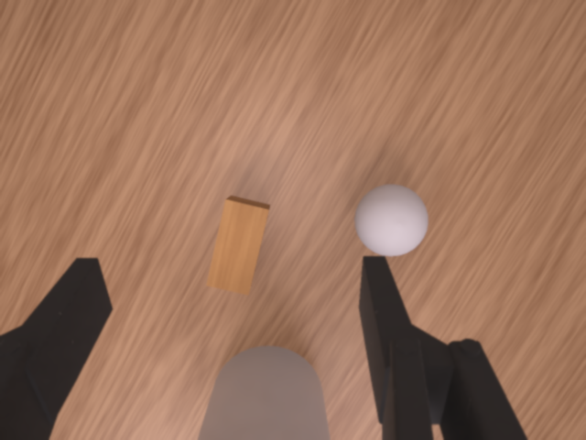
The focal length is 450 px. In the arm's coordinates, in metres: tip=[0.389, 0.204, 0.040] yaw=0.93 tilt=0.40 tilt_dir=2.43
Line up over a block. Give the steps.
Block: pixel (238, 245)
Where the gripper would land: (253, 233)
Error right in the picture ~ -0.008 m
Error up in the picture ~ -0.007 m
Picture right, in the arm's axes = (cos(yaw), sin(yaw)) = (cos(0.93), sin(0.93)) = (0.598, 0.802)
Picture up, in the arm's axes = (-sin(yaw), cos(yaw)) = (-0.802, 0.598)
Move = error right * picture right + error up * picture up = -0.008 * (0.598, 0.802) + (-0.007) * (-0.802, 0.598) = (0.001, -0.011) m
New position = tip + move = (0.389, 0.204) + (0.001, -0.011) = (0.390, 0.193) m
Length of the move = sqrt(0.001**2 + (-0.011)**2) = 0.011 m
Lined up already (within 0.02 m)? 0.011 < 0.02, so yes
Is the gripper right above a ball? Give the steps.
Ball: pixel (391, 220)
Where the gripper would land: (253, 233)
Error right in the picture ~ 0.072 m
Error up in the picture ~ 0.007 m
Picture right, in the arm's axes = (cos(yaw), sin(yaw)) = (cos(0.93), sin(0.93)) = (0.598, 0.802)
Picture up, in the arm's axes = (-sin(yaw), cos(yaw)) = (-0.802, 0.598)
Move = error right * picture right + error up * picture up = 0.072 * (0.598, 0.802) + 0.007 * (-0.802, 0.598) = (0.037, 0.062) m
New position = tip + move = (0.389, 0.204) + (0.037, 0.062) = (0.426, 0.266) m
Length of the move = sqrt(0.037**2 + 0.062**2) = 0.072 m
Lined up (within 0.02 m)? 0.072 >= 0.02, so no
